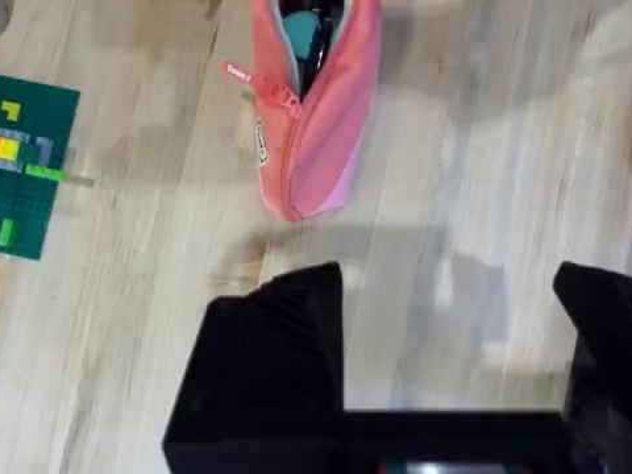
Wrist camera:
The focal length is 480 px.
the surface at (134, 320) camera distance: 44.0 centimeters
the surface at (165, 420) to the surface at (241, 61) dist: 33.2 centimeters
measured distance the surface at (593, 207) to the surface at (431, 23): 22.3 centimeters
measured depth of the surface at (593, 207): 41.9 centimeters
range to the surface at (256, 194): 44.0 centimeters
the surface at (241, 61) depth estimate: 45.0 centimeters
